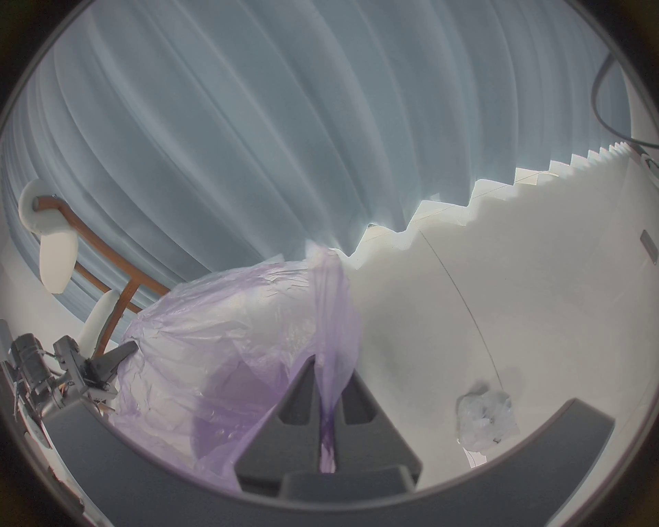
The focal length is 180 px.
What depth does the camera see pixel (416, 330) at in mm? ~329 millimeters
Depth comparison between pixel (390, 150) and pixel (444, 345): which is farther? pixel (390, 150)
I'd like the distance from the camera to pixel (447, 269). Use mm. ~367 millimeters
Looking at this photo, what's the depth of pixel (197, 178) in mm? ~317 millimeters
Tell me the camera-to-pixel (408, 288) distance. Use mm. ~392 millimeters
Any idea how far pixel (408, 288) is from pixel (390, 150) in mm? ~312 millimeters
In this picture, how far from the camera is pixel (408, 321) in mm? ~347 millimeters
